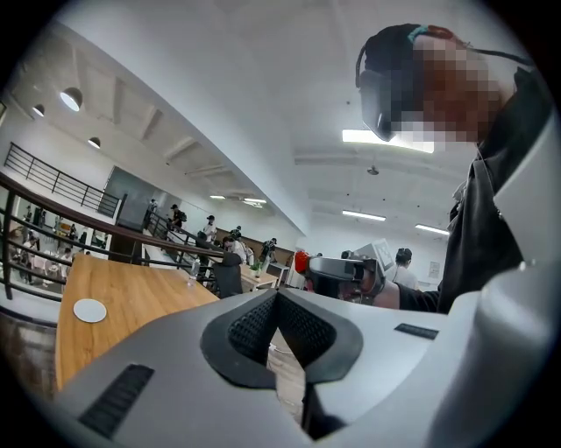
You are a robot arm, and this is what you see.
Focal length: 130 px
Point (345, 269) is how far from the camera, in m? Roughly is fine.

0.19

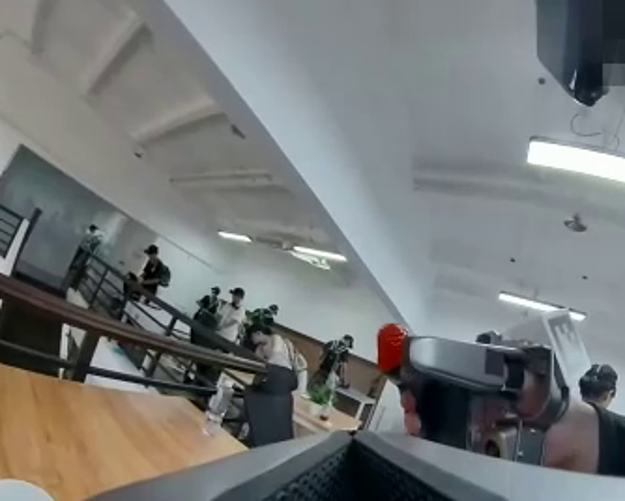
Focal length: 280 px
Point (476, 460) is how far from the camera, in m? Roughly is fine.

0.06

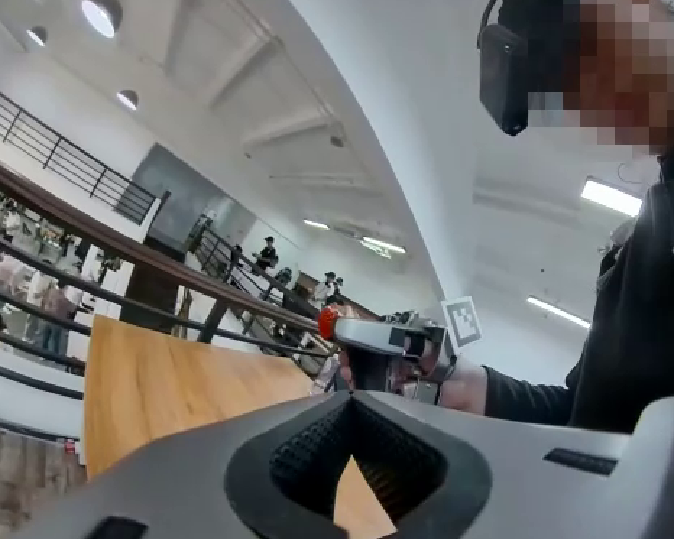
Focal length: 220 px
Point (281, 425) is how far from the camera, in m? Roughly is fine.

0.07

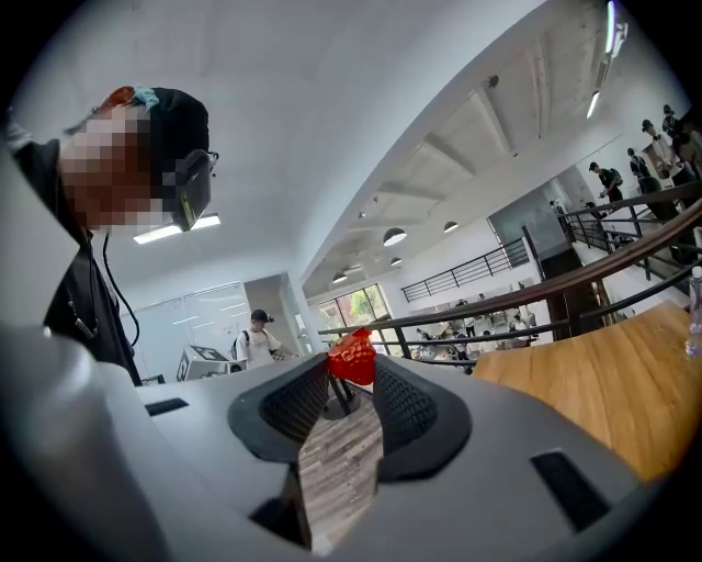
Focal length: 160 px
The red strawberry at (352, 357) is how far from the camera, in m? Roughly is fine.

0.11

